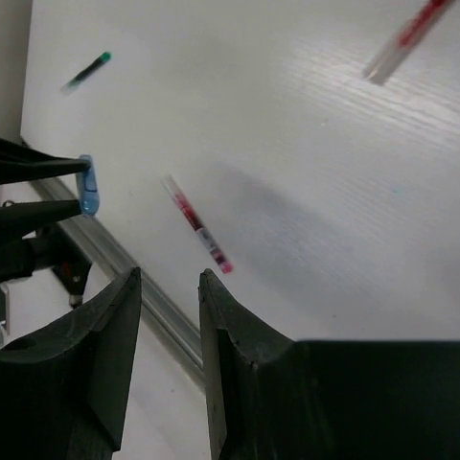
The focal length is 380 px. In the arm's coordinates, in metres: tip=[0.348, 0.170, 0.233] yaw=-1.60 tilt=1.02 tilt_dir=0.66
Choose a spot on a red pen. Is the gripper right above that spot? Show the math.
Red pen: pixel (178, 196)
Where the gripper would land: (374, 223)
Gap right in the image ≈ -0.223 m
Gap up in the image ≈ 0.010 m
Image right, in the arm's axes = (cos(yaw), sin(yaw)) = (cos(-1.60), sin(-1.60)) = (-0.029, -1.000)
Image up, in the arm's axes = (-sin(yaw), cos(yaw)) = (1.000, -0.029)
Move = gap right · image right + gap up · image up = -0.223 · (-0.029, -1.000) + 0.010 · (1.000, -0.029) = (0.016, 0.223) m
New position = tip + move = (0.348, 0.170) + (0.016, 0.223) = (0.364, 0.393) m
Length of the move = √(0.016² + 0.223²) = 0.224 m
Lined up (within 0.02 m)? 0.224 ≥ 0.02, so no
